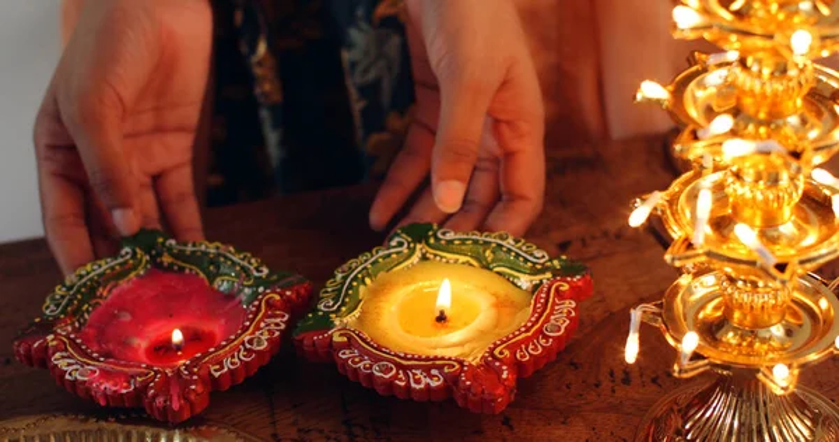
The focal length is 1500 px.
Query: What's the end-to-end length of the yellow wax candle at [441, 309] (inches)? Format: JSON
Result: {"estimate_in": 3.0}
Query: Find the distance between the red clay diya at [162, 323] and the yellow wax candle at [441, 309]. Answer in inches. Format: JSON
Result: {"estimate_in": 4.9}
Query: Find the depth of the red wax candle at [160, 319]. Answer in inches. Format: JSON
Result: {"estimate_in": 25.8}
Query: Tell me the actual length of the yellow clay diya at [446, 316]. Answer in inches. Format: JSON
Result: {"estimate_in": 4.9}
